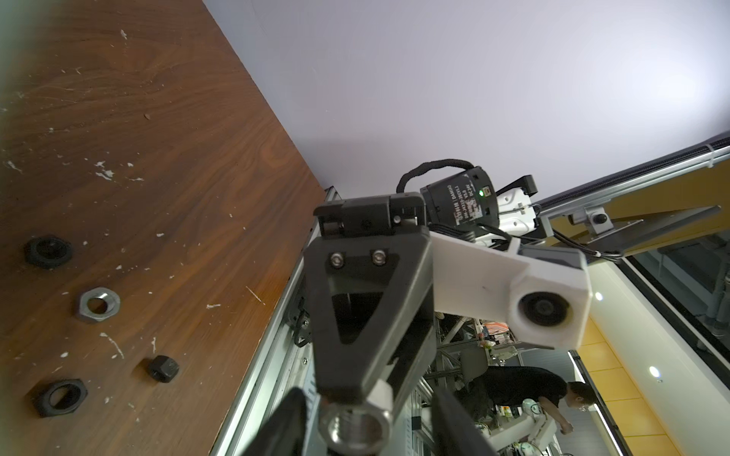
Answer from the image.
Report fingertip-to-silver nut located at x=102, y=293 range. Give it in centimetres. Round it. The Euclidean distance from the gripper fingertips to the silver nut located at x=102, y=293 is 24 cm.
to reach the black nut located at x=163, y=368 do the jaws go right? no
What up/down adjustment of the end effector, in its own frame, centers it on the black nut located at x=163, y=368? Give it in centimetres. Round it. For the arm to point straight at the black nut located at x=163, y=368, its up/down shift in the gripper's own frame is 10 cm down.
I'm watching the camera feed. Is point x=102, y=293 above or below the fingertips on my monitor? In the camera image, point x=102, y=293 is above the fingertips.
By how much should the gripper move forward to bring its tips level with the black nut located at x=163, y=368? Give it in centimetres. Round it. Measured along the approach axis, the fingertips are short of the black nut located at x=163, y=368 by 9 cm.
